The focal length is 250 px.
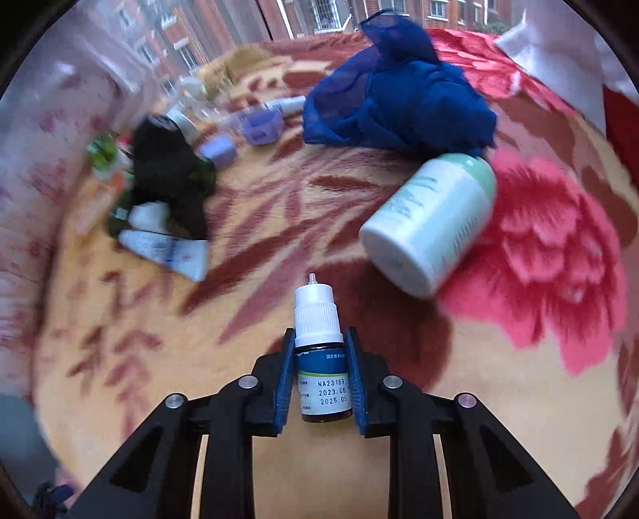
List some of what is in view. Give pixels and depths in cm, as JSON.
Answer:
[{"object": "floral blanket", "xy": [160, 359], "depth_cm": 13.9}, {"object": "small brown dropper bottle", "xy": [322, 359], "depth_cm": 9.6}, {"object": "white tube", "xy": [168, 248], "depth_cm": 15.7}, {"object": "blue cloth", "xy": [399, 100], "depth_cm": 10.5}, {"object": "black cloth", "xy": [172, 172], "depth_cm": 14.5}]

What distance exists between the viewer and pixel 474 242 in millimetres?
121

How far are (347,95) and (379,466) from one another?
224 millimetres

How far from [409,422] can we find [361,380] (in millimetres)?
25

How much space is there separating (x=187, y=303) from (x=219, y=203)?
78 mm

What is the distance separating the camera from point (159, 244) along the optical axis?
0.524 ft

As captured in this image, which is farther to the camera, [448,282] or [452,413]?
[448,282]

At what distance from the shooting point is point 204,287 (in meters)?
0.149

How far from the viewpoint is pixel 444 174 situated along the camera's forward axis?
3.59 inches

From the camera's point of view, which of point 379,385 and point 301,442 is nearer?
point 379,385

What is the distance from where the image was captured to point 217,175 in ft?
0.598

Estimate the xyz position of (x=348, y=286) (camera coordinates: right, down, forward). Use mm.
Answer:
(14, 5, 130)

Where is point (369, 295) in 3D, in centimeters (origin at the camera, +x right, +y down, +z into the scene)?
(2.5, 1.0, 12.6)

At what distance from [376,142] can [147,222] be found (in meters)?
0.183

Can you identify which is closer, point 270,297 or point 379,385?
point 379,385

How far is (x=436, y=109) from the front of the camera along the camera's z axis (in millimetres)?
98

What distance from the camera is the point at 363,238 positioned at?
10.5 centimetres

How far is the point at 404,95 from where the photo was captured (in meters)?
0.102
